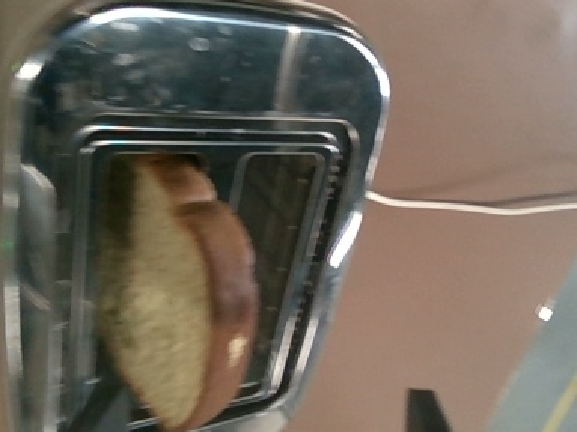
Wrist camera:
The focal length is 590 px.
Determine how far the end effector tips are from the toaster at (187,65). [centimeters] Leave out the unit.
11.6
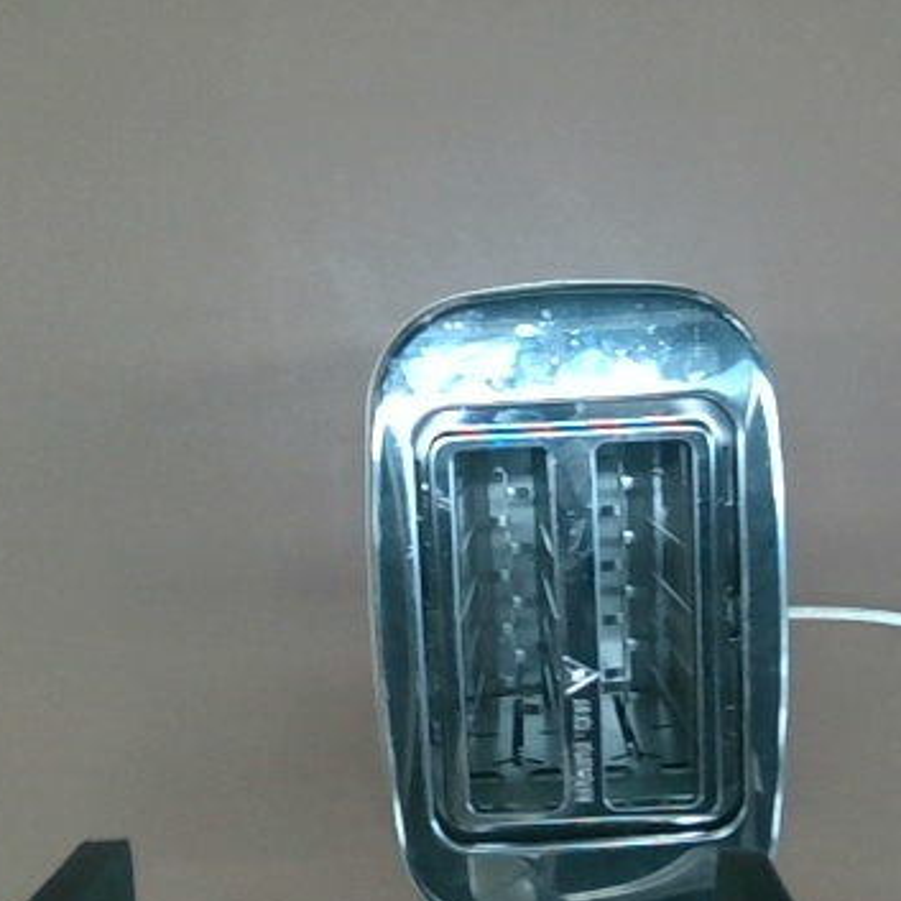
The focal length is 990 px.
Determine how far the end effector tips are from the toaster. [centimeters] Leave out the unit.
20.9
